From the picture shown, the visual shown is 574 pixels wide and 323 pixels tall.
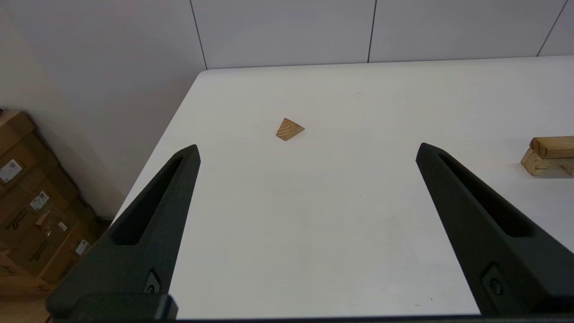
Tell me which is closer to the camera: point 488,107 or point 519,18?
point 488,107

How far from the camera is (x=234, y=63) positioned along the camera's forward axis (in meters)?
0.706

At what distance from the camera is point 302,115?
21.14 inches

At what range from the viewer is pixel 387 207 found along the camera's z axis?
369mm

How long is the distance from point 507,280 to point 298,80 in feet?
2.026

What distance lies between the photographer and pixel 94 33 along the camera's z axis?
25.78 inches

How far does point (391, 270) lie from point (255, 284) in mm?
144

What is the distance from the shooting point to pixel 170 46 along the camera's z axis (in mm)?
677

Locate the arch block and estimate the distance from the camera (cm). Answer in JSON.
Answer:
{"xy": [538, 165], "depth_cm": 38.8}

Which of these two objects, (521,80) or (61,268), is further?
(61,268)

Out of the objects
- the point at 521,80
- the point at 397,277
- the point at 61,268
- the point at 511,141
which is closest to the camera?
the point at 397,277

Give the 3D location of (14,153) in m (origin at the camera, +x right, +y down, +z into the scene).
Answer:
(-0.804, -0.037, 0.832)

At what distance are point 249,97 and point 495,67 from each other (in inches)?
22.64

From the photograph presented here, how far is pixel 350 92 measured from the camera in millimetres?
599

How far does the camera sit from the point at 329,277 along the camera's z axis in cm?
30.1

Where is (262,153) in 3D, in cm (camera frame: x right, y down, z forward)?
(-4.6, -2.0, 45.9)

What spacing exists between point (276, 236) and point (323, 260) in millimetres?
63

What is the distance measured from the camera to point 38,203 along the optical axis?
0.908 metres
